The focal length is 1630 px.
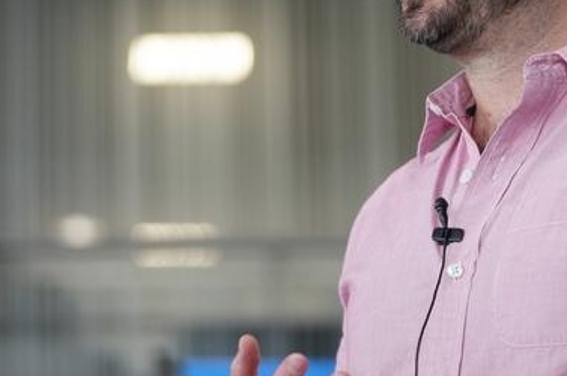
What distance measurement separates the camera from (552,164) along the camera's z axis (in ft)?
4.40

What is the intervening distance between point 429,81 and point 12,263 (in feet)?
8.10

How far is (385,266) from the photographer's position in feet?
4.79

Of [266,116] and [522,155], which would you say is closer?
[522,155]

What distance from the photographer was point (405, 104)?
897 centimetres

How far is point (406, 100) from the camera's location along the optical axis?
8962mm

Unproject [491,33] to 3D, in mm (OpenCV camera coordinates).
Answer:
(183, -136, 1424)

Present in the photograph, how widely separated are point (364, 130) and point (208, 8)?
1.09m

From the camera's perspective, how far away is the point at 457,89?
1.52 metres

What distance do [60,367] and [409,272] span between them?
24.5 ft

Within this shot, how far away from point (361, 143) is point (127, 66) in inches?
53.4

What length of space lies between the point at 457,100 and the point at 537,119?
0.43 feet

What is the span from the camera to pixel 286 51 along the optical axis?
8.96 metres

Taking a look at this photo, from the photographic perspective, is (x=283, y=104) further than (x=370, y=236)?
Yes

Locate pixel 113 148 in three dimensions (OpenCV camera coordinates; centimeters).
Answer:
(-93, -22, 890)

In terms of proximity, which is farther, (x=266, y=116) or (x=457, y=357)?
(x=266, y=116)

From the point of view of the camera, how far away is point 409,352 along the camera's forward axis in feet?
4.54

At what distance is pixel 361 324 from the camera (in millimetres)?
1470

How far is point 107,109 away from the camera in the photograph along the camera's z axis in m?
8.92

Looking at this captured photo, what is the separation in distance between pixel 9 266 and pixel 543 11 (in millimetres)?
7584

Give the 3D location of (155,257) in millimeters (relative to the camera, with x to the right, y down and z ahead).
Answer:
(-687, 376, 8773)
